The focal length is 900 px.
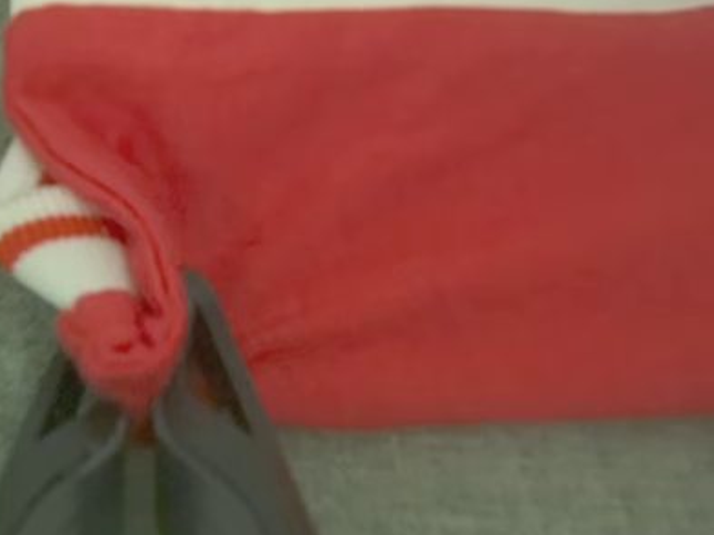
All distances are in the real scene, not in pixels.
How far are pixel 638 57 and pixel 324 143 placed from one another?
53 millimetres

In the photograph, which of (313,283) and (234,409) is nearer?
(234,409)

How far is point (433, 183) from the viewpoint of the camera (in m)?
0.121

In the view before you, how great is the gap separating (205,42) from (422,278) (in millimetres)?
41

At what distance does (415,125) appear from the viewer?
12.2cm

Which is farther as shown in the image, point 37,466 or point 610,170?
point 610,170

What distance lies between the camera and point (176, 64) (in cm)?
11.0

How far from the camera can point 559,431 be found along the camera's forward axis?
0.391ft

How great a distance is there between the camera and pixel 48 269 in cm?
9.1

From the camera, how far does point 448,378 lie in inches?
4.43

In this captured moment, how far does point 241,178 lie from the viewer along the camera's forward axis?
111 mm

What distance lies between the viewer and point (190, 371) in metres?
0.088

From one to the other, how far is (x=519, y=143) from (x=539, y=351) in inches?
1.13

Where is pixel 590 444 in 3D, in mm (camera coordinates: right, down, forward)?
(28, 22, 120)

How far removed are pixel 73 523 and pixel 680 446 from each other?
0.083m

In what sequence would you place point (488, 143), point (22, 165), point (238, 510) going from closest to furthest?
point (238, 510), point (22, 165), point (488, 143)

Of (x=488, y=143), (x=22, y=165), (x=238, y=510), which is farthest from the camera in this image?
(x=488, y=143)

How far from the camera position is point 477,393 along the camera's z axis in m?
0.114

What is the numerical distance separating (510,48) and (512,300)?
3.7cm

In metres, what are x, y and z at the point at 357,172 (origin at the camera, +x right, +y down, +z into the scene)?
(0.000, -0.012, 0.117)

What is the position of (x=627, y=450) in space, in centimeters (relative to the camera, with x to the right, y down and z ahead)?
(3.3, 2.3, 12.1)

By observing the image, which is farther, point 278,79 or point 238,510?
point 278,79
